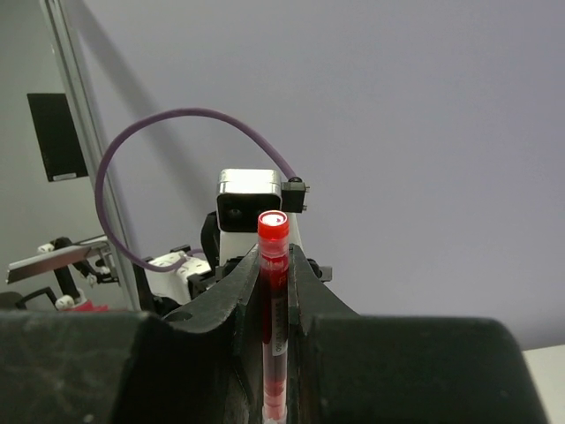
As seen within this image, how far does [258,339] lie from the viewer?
0.118m

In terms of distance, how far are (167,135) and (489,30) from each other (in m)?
0.645

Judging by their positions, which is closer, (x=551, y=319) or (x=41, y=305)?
(x=551, y=319)

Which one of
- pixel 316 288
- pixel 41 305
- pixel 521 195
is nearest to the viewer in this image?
pixel 316 288

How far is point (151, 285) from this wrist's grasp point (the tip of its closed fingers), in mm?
442

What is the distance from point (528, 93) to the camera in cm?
66.3

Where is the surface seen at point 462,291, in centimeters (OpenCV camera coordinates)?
(36.4, 17.4, 72.8)

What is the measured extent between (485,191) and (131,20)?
0.759 m

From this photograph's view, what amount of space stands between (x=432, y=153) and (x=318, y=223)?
0.864ft

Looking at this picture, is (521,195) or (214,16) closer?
(214,16)

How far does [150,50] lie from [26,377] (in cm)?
73.5

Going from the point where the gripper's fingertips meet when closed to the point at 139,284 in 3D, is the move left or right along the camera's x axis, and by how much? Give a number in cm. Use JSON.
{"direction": "left", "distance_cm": 23.2}

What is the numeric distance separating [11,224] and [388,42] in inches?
91.27

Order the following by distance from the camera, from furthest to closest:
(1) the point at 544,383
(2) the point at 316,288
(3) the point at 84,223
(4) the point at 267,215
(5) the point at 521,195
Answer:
(3) the point at 84,223, (5) the point at 521,195, (1) the point at 544,383, (4) the point at 267,215, (2) the point at 316,288

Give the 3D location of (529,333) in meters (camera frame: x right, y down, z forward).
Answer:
(0.517, 0.268, 0.741)

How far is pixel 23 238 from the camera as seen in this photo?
2026 mm

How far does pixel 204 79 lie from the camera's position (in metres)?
0.658

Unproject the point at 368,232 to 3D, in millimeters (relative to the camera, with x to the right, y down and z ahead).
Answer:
(160, 47, 708)

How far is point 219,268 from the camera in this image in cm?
24.8

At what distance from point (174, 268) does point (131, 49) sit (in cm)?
45.1

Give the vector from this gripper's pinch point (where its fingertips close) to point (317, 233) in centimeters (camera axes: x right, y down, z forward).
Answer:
(6.1, 3.0, 56.0)

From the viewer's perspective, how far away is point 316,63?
652 millimetres

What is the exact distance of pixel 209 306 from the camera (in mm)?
82

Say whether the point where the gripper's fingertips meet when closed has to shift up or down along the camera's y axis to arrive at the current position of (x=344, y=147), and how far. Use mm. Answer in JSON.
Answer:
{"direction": "up", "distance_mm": 141}

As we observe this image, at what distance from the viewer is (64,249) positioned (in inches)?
33.45

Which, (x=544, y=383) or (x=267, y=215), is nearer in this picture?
(x=267, y=215)

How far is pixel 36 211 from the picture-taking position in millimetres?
1994
